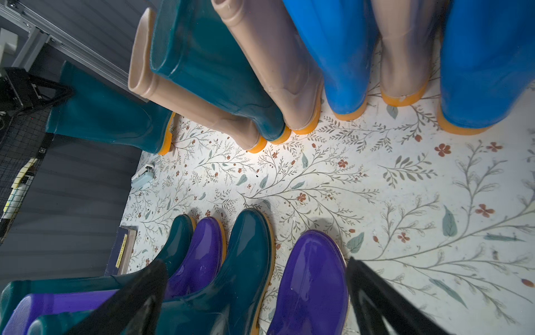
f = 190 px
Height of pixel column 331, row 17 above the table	8.0in
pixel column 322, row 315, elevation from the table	1.6in
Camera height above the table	13.1in
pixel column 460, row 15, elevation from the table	4.9in
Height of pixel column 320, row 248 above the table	1.6in
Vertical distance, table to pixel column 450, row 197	0.0in
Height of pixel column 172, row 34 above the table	10.7in
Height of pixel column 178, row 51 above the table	10.3in
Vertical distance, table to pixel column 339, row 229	0.0in
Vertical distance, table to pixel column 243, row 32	9.4in
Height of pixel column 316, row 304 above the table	1.7in
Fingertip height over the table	9.5in
